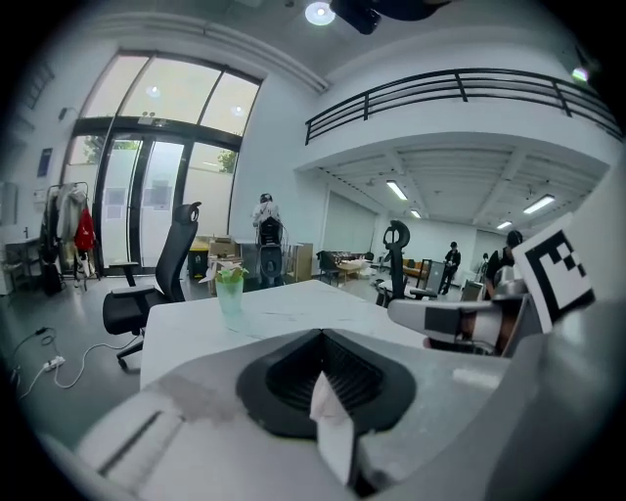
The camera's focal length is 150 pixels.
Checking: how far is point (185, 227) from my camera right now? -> 0.82 m
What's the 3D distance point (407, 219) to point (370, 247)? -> 1.82 m
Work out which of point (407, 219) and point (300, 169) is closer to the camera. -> point (300, 169)
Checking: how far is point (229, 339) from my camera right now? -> 0.28 m
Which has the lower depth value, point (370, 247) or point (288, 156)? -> point (288, 156)
